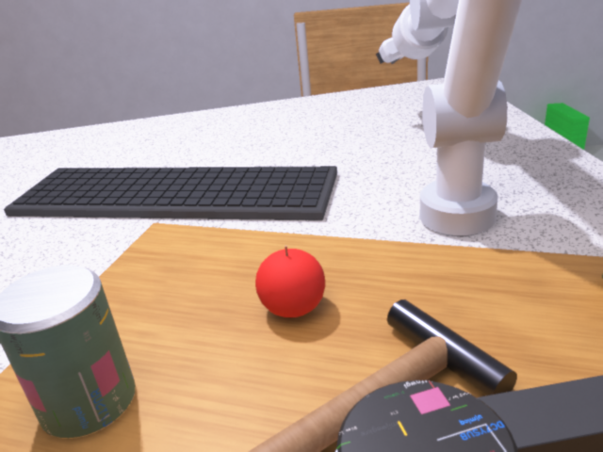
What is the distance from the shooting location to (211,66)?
259.7 cm

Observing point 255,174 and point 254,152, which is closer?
point 255,174

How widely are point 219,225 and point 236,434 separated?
315mm

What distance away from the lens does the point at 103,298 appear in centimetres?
38.9

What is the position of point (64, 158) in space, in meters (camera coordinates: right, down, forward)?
(-0.394, -0.112, 0.914)

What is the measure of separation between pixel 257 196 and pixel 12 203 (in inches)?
13.42

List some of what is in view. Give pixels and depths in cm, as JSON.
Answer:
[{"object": "hammer", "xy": [407, 367], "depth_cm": 40.4}, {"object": "keyboard", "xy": [181, 193], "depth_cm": 71.6}, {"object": "can", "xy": [66, 350], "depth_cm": 36.6}]

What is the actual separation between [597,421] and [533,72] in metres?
2.514

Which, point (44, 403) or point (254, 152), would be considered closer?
point (44, 403)

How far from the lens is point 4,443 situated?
40.9 centimetres

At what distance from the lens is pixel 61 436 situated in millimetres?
402

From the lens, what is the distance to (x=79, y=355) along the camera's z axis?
37.3 cm

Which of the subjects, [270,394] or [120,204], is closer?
[270,394]

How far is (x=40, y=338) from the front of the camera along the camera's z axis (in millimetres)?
355

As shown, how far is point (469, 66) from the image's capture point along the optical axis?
1.596ft

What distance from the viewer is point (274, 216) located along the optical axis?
66.1 centimetres

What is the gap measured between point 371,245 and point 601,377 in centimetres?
28.2

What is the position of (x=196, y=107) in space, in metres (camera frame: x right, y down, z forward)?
(-0.516, -0.581, 2.705)
